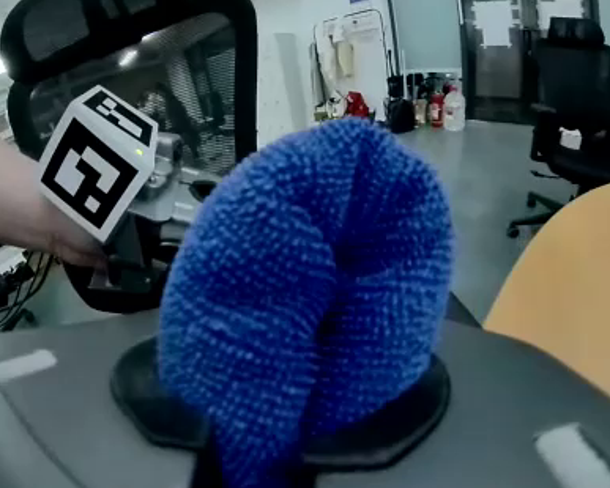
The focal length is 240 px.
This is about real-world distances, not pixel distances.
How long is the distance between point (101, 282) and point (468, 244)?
143.9 cm

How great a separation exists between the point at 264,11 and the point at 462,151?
3.80 m

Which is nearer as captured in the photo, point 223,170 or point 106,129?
point 106,129

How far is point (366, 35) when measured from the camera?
7.227 ft

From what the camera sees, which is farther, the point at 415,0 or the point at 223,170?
the point at 415,0

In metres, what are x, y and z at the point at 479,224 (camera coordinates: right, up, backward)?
(1.016, 0.062, -1.256)

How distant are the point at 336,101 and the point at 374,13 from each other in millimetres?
1293

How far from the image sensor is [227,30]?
0.818 ft

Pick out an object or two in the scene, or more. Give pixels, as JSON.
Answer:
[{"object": "cloth", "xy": [309, 285]}]

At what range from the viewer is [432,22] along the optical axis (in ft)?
6.42

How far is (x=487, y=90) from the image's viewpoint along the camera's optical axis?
2159 mm

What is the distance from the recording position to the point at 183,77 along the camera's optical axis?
27.0 cm

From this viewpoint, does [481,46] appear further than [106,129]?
Yes

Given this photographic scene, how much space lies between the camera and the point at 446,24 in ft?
6.17

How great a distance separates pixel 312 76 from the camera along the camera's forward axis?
9.612ft

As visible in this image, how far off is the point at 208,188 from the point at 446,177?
1.96 m

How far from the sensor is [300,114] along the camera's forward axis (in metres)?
3.58

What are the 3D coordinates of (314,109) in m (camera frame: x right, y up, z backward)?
(0.178, 2.094, -3.352)
